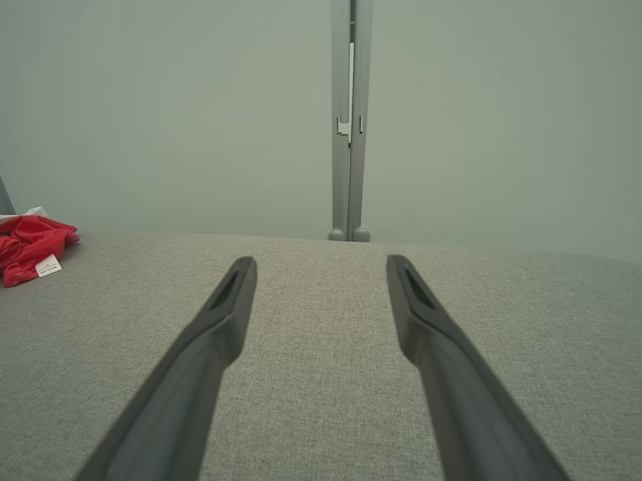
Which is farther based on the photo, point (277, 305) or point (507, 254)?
point (507, 254)

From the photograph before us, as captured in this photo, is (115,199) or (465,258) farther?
(115,199)

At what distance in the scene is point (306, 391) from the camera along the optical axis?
237 mm

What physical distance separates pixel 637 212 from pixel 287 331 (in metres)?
0.769

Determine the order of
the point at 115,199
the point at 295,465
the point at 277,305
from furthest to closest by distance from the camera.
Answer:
the point at 115,199 > the point at 277,305 > the point at 295,465

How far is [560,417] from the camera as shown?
218 millimetres

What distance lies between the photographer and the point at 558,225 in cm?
68.7

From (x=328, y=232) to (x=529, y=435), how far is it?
2.341 ft

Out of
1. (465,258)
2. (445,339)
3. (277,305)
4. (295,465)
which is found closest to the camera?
(445,339)

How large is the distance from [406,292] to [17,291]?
16.99 inches

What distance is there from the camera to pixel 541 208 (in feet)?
2.212

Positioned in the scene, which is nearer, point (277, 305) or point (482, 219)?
point (277, 305)

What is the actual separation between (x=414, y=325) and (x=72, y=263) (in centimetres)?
45.1

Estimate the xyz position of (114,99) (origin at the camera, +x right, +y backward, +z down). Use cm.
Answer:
(-43.9, -67.3, -30.2)

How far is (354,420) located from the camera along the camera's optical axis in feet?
0.716

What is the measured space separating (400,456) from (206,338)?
6.98 inches

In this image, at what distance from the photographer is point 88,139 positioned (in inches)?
28.37

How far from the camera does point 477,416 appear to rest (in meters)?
0.062

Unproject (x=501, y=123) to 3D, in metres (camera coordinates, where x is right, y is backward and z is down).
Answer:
(0.332, -0.609, -0.215)

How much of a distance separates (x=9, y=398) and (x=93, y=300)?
0.368ft

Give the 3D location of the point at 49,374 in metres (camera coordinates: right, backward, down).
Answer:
(-0.211, -0.242, 0.105)

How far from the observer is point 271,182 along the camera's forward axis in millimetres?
725

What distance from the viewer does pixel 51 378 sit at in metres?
0.239
